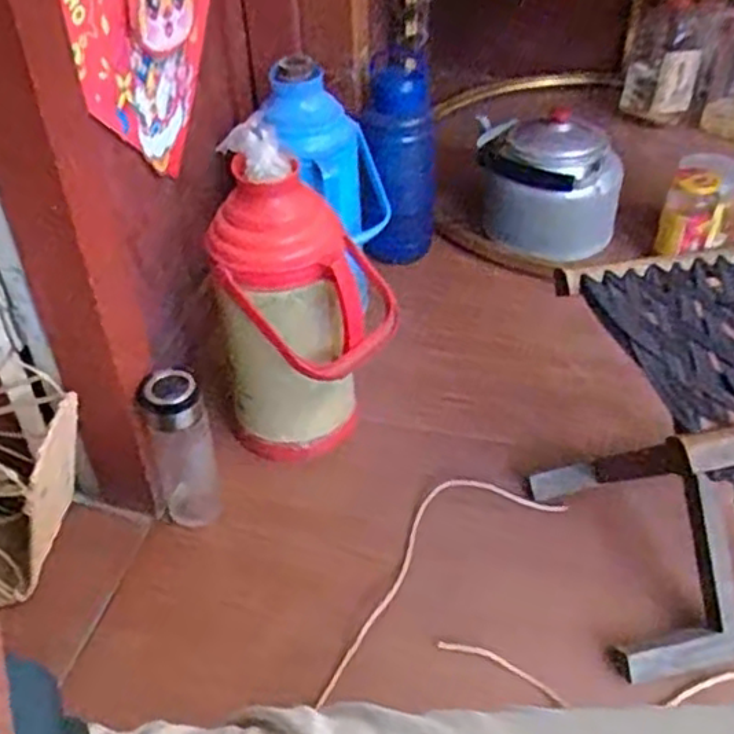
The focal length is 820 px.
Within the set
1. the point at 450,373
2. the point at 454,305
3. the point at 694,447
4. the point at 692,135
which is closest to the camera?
the point at 694,447

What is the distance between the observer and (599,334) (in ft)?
3.721

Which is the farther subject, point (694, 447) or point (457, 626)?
point (457, 626)

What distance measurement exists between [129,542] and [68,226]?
462 millimetres

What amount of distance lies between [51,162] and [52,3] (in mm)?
123

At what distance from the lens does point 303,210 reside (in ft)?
2.786

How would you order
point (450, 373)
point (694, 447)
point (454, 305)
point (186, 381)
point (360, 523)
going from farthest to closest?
1. point (454, 305)
2. point (450, 373)
3. point (360, 523)
4. point (186, 381)
5. point (694, 447)

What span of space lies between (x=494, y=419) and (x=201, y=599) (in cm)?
42.8

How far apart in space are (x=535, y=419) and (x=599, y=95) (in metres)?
0.972

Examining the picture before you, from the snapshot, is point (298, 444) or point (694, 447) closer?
point (694, 447)

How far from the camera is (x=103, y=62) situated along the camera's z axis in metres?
0.819

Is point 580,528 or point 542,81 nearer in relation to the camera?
point 580,528

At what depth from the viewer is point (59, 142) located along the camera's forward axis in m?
0.657

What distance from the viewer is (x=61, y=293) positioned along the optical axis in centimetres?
76.5

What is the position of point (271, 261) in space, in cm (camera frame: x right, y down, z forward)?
(-10.0, -11.0, 85.5)

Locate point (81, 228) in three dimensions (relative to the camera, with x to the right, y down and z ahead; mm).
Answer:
(-252, -122, 714)

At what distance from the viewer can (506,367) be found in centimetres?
115.7

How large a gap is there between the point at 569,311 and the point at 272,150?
0.525 metres

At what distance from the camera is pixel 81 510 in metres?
1.015

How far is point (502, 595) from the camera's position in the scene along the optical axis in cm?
89.3

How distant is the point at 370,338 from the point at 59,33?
45.4cm

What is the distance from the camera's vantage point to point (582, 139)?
125.7cm

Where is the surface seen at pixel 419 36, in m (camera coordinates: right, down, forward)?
(0.090, -0.565, 1.397)
